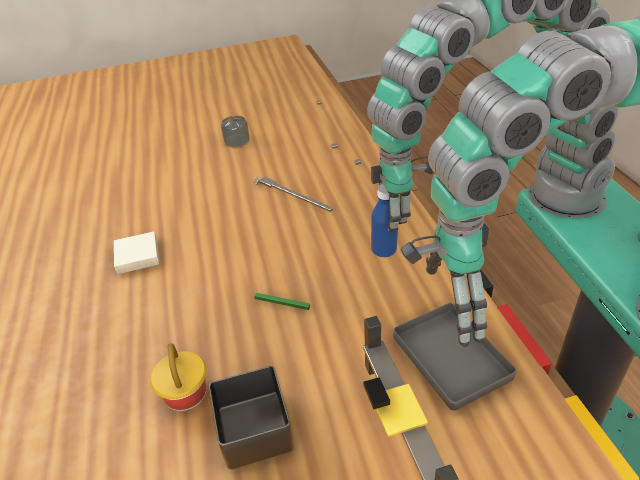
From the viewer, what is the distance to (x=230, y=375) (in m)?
1.206

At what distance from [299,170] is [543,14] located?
3.077 feet

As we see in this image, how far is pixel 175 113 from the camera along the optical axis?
7.019 feet

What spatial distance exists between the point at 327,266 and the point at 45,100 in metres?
1.560

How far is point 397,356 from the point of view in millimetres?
1215

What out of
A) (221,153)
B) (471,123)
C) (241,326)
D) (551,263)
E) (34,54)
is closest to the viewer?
(471,123)

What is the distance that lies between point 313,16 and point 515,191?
1.791 m

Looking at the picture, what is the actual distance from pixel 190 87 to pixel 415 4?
7.113 ft

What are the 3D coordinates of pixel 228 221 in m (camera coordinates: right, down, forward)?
(-0.261, -0.053, 1.612)

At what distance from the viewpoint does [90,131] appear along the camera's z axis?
81.68 inches

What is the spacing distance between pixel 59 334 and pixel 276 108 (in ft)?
3.796

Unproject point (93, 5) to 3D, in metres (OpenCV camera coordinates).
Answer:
(-1.318, -1.365, 3.287)

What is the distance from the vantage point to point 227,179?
1.776m

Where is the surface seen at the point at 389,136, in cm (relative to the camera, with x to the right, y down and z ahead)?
(12.2, -18.1, 98.7)

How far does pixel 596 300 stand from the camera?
1.228m

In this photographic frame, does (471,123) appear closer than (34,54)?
Yes

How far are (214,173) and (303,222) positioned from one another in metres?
0.400

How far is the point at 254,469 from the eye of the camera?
3.418 feet

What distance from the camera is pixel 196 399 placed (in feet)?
3.742

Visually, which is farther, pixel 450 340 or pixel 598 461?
pixel 450 340

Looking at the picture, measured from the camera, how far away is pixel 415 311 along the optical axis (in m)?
1.309

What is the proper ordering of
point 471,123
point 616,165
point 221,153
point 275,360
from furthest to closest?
point 616,165 > point 221,153 > point 275,360 > point 471,123

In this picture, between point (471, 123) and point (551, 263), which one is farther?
point (551, 263)
